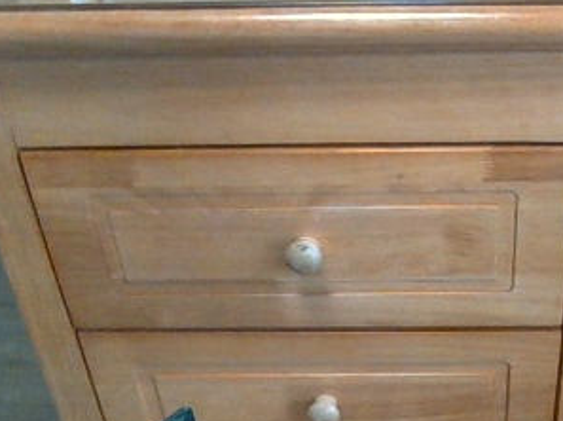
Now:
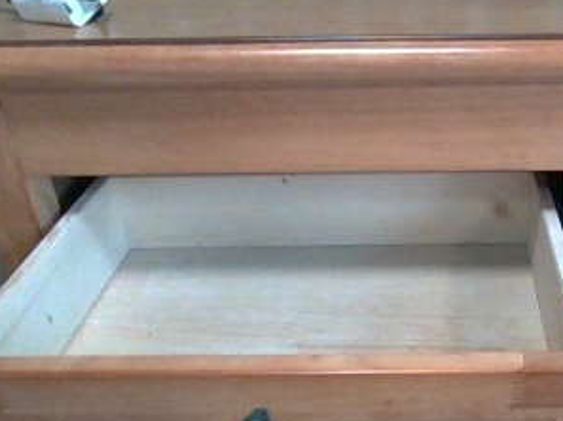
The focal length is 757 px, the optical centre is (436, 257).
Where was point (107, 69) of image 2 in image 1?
[101, 34]
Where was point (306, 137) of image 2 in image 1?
[304, 106]
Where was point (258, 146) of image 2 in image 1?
[255, 116]
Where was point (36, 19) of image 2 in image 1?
out of view
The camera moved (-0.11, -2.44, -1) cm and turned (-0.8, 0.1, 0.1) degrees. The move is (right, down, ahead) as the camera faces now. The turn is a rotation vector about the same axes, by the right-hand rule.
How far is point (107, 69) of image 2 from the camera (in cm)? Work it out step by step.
In image 1: (101, 34)
Lens distortion: small
With the camera's turn undone = (101, 34) rotated by (0.8, -0.1, -0.1) degrees = (98, 23)
Shift in y = 23 - 69 = -46 px
Pixels from centre = 23 - 257 = -234 px
Depth = (focal length × move down - pixels from centre × move ahead) / shift = (757 × (-2.44) - (-234) × (-1)) / (-46) = (-1847.08 - 234) / (-46) = -2081.08 / (-46) = 45.2 cm
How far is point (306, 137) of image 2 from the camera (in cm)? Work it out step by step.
In image 1: (304, 106)
Lens distortion: small
With the camera's turn undone = (304, 106) rotated by (0.8, -0.1, -0.1) degrees = (302, 95)
Shift in y = 95 - 137 = -42 px
Pixels from centre = 95 - 257 = -162 px
Depth = (focal length × move down - pixels from centre × move ahead) / shift = (757 × (-2.44) - (-162) × (-1)) / (-42) = (-1847.08 - 162) / (-42) = -2009.08 / (-42) = 47.8 cm
